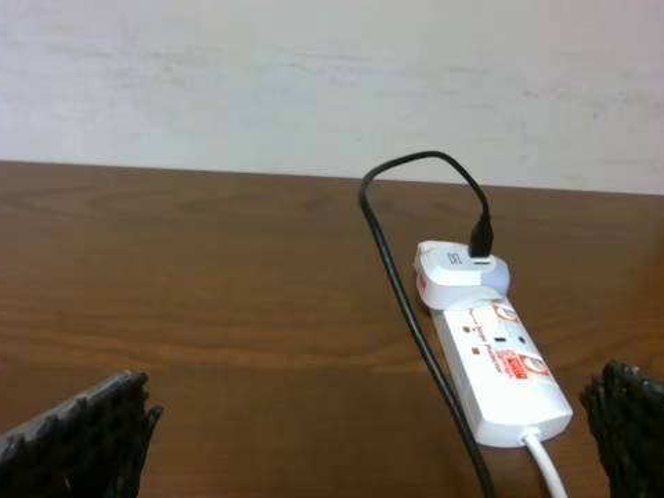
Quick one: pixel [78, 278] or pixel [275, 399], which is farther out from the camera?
That would be pixel [78, 278].
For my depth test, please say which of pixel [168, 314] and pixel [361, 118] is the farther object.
Pixel [361, 118] is farther.
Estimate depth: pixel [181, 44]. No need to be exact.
Roughly 520 millimetres.
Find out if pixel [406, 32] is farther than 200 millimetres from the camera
Yep
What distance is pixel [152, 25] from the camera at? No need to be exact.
508 millimetres.
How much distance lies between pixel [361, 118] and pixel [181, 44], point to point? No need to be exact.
Around 227 millimetres, point to point.
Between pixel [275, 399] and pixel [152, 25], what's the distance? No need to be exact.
approx 439 millimetres
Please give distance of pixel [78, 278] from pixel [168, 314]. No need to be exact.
They're about 100 millimetres apart.
